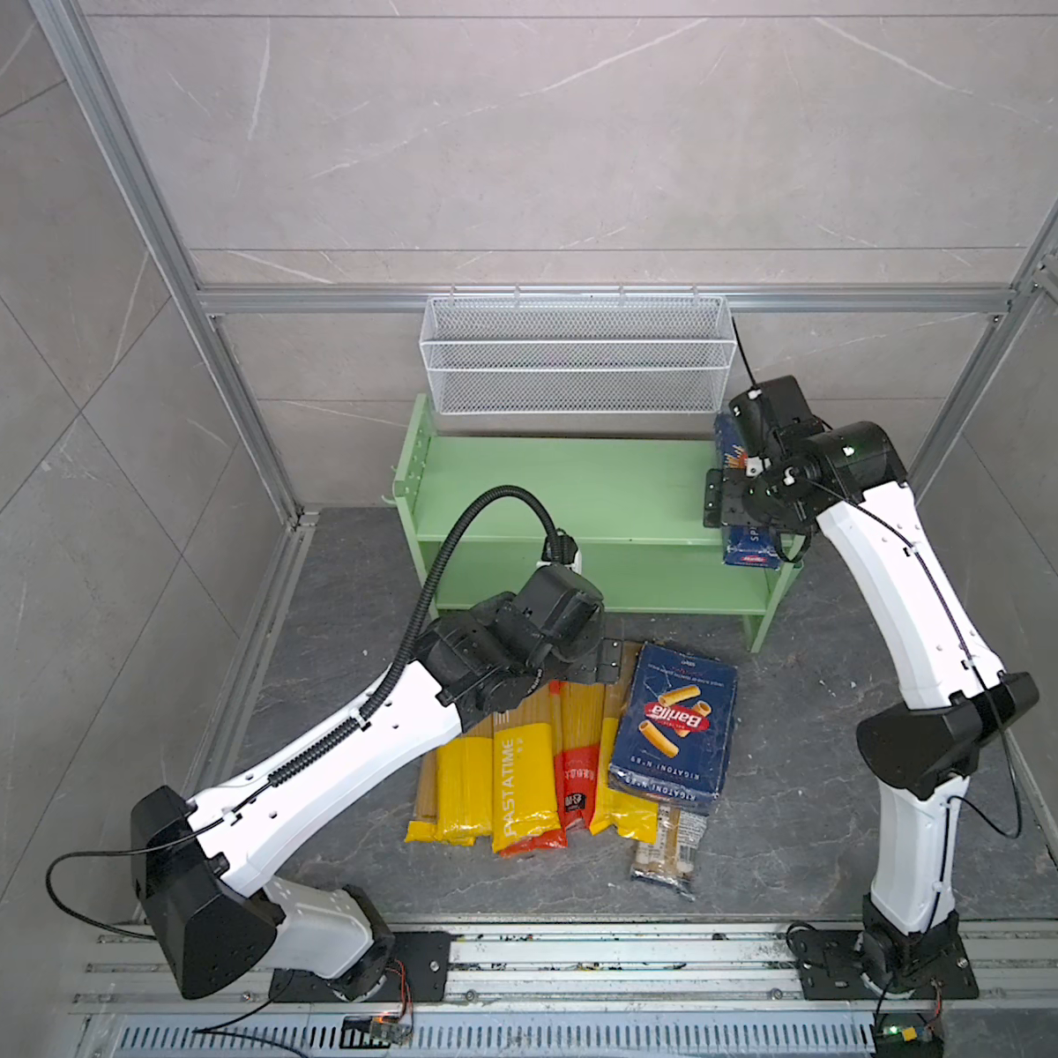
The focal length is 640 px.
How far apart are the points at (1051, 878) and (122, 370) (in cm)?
133.9
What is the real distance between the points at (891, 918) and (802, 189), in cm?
86.0
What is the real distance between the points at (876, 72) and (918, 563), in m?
0.614
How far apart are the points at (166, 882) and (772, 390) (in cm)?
61.9
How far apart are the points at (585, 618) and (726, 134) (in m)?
0.639
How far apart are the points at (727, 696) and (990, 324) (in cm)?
69.2
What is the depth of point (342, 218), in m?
0.858
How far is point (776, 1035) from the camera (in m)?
0.713
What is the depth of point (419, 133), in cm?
77.9
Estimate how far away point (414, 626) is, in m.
0.494
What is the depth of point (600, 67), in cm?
72.6
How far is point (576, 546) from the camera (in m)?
0.670
